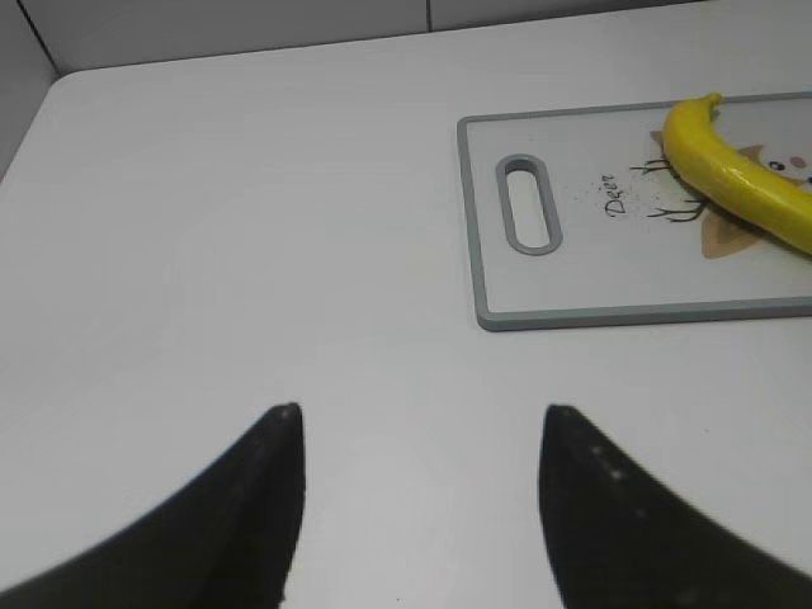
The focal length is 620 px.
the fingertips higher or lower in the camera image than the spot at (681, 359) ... Lower.
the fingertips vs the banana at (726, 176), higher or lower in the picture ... Lower.
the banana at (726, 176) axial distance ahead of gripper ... 0.339 m.
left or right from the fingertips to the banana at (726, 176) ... Right.
